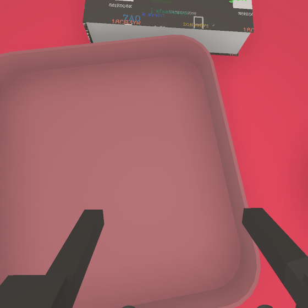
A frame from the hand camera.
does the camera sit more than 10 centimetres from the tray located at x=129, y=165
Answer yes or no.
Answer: Yes
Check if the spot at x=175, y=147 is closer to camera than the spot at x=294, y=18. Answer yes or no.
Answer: Yes
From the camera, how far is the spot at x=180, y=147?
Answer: ~20.4 centimetres
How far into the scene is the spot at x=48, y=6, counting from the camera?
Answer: ~23.5 centimetres
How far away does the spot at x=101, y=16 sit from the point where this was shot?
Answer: ~19.4 centimetres
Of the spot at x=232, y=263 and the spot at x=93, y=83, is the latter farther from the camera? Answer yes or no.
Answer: Yes
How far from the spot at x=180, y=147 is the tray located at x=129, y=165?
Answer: ~5.4 centimetres
